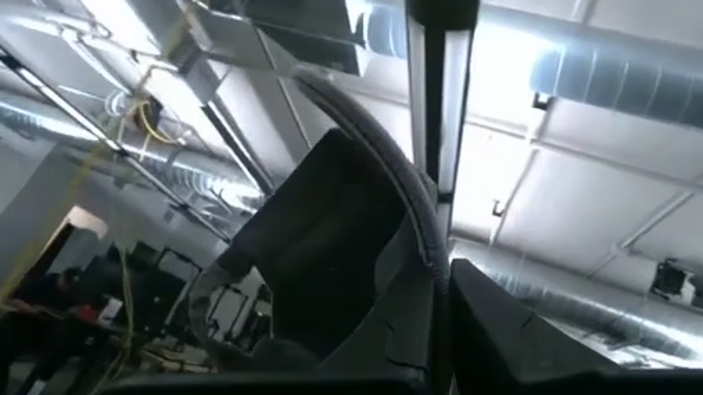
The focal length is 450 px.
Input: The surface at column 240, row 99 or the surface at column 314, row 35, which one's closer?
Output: surface at column 314, row 35
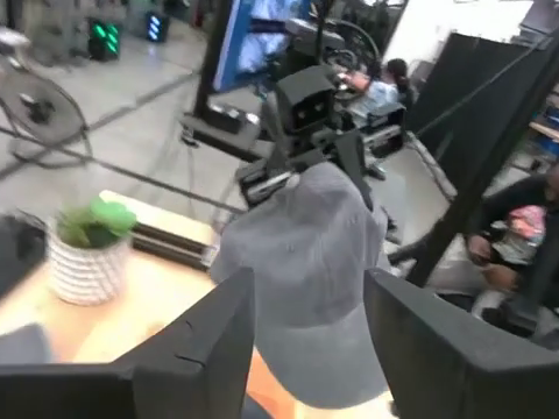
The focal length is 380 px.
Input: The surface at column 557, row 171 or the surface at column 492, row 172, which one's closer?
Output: surface at column 492, row 172
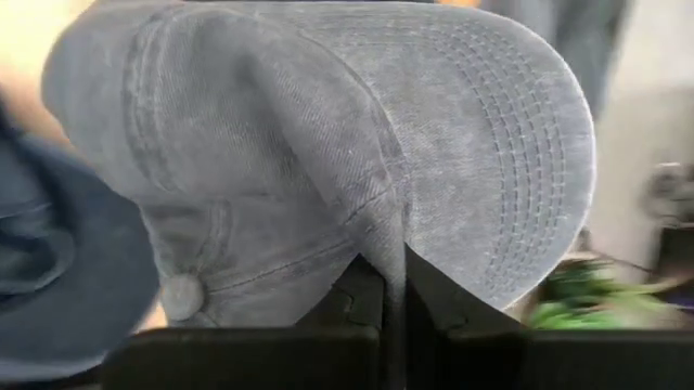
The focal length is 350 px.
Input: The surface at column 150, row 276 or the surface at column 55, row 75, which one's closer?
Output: surface at column 55, row 75
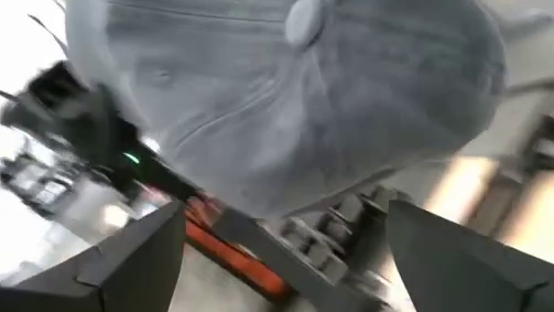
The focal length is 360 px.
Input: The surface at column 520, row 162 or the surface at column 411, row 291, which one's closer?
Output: surface at column 411, row 291
